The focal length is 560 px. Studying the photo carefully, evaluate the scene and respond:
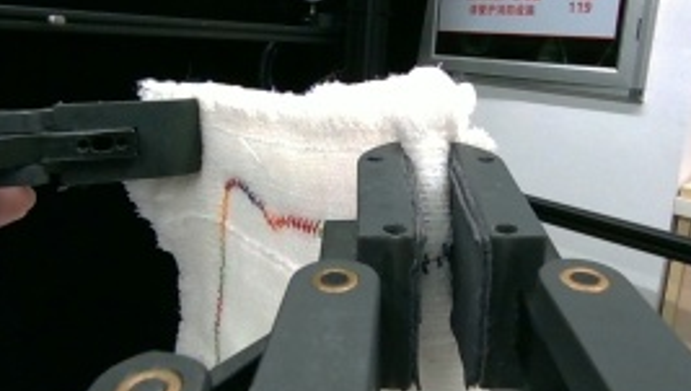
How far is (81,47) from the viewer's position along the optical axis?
111.4 centimetres

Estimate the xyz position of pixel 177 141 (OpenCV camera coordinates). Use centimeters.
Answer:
(-5.1, -1.7, 17.4)

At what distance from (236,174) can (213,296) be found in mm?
51

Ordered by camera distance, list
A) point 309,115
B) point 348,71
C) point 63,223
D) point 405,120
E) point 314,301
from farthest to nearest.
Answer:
point 348,71 → point 63,223 → point 309,115 → point 405,120 → point 314,301

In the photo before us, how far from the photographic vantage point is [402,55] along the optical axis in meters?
1.402

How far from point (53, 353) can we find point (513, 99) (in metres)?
1.273

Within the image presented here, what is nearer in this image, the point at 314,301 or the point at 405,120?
the point at 314,301

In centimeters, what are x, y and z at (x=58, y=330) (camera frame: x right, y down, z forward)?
(-66.1, 30.9, 136.0)

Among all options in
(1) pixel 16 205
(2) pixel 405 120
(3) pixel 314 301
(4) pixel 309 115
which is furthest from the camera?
(1) pixel 16 205

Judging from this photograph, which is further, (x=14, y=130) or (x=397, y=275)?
(x=14, y=130)

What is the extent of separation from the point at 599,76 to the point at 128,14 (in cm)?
101.1

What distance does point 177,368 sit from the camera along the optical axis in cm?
5.7

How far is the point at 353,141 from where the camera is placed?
11.1cm

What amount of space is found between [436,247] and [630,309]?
0.037 meters

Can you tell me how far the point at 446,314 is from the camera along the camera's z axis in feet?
0.327

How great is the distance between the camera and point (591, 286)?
6.9cm

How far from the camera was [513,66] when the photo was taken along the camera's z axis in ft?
4.552

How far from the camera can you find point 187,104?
17.3cm

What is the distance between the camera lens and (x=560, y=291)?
6.7cm

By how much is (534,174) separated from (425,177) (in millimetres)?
1407

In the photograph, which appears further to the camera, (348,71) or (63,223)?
(348,71)

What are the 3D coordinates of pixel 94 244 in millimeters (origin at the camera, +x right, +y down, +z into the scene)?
(-573, 110, 1332)
